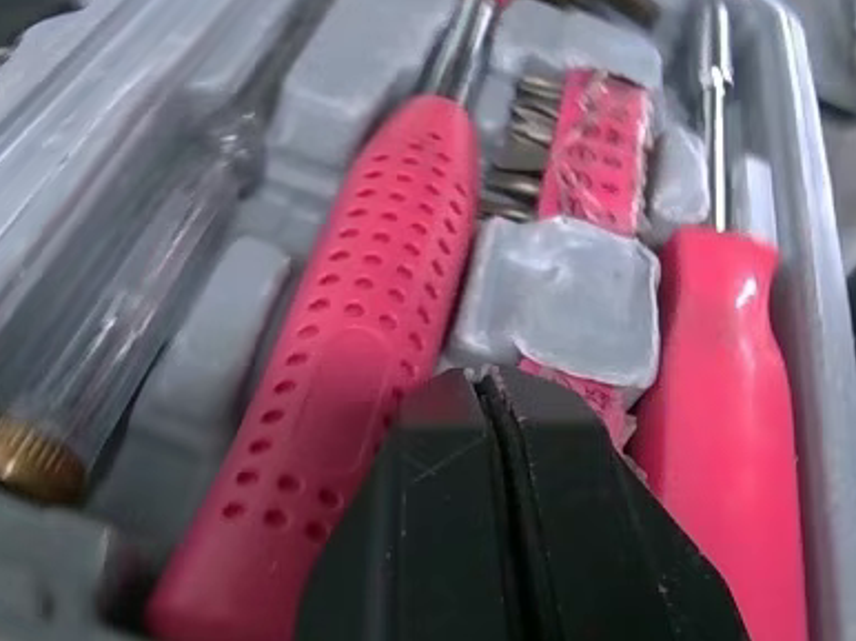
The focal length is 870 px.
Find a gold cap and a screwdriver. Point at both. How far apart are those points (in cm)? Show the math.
Gold cap: at (9, 453), depth ~ 9.1 cm
Screwdriver: at (715, 435), depth ~ 11.0 cm
Difference in the image plane ~ 8.1 cm
Depth difference = 11.0 - 9.1 = 1.9 cm
Total distance = sqrt(difference in the image plane**2 + depth difference**2) = sqrt(8.1**2 + 1.9**2) = 8.3 cm
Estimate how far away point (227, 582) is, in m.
0.09
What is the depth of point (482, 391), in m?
0.10
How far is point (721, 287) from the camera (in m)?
0.13
